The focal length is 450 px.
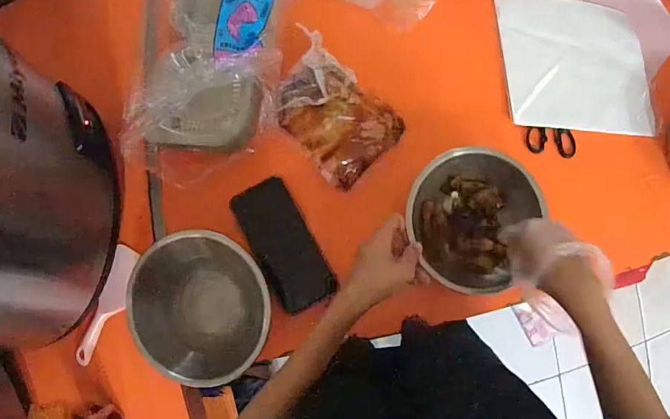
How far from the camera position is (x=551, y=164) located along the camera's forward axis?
59.5 cm

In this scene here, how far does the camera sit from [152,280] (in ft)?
1.75

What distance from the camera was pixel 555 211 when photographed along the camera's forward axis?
0.58 metres

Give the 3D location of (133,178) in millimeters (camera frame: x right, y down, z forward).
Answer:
(-270, -40, 559)

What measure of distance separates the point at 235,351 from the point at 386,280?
240 mm

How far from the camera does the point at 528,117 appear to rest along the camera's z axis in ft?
1.91

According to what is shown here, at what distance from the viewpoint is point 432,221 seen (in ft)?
1.80

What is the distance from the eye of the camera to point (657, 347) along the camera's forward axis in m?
1.32

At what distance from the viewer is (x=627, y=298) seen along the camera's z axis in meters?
1.34

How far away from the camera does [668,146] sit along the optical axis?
23.53 inches

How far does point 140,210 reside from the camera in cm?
55.8

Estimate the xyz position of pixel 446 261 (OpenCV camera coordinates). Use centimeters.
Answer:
(13.7, 6.5, 54.7)

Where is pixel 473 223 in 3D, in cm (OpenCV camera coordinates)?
(17.7, 1.8, 56.1)
